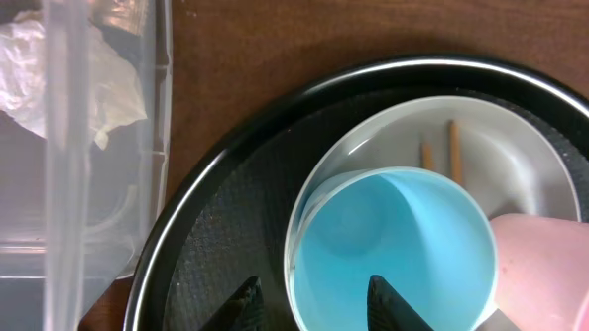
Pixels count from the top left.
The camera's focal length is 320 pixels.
from the fingertips, is the pink cup at (565, 292) under 20 centimetres away
Reply YES or NO.
=> YES
